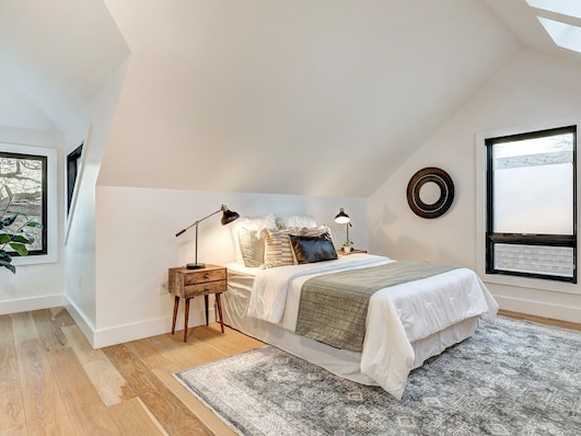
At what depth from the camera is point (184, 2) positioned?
2.06 metres

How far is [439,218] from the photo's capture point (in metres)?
4.55

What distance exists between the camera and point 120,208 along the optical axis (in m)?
3.05

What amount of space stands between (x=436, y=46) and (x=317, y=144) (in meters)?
1.45

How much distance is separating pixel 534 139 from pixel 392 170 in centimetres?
172

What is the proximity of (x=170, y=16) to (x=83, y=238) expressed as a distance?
7.48 ft

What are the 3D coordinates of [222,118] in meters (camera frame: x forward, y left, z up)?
(2.91, 0.58, 0.86)

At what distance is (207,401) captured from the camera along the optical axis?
204 centimetres

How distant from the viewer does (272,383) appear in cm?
225

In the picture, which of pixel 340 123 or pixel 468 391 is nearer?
pixel 468 391

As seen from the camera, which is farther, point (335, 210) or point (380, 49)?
point (335, 210)

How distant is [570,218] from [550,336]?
136cm

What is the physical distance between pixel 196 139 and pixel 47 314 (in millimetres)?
2765

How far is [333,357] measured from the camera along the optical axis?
2.41m

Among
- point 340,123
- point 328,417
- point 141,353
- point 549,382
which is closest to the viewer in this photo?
point 328,417

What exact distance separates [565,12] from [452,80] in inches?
49.7

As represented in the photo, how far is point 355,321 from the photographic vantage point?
2.22 m

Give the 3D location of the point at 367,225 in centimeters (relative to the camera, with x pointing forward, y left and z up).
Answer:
(538, -123, -11)

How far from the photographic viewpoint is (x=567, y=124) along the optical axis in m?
3.50

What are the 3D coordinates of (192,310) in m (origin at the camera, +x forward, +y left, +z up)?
(3.42, 1.00, -0.94)

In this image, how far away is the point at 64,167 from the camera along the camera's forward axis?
4.30 metres

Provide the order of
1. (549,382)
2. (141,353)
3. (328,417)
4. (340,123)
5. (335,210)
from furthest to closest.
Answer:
(335,210)
(340,123)
(141,353)
(549,382)
(328,417)
